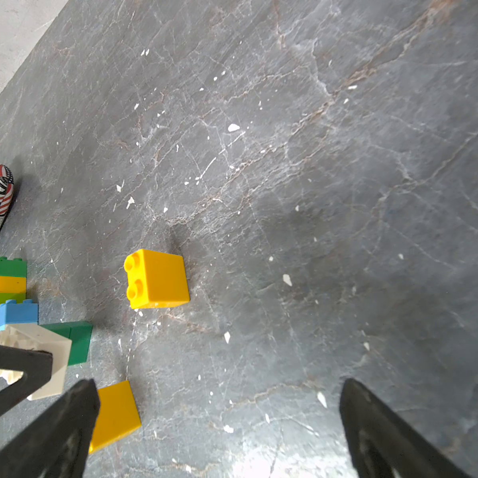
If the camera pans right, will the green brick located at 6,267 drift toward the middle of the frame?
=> no
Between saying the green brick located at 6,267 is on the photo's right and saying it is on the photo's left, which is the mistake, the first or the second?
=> the first
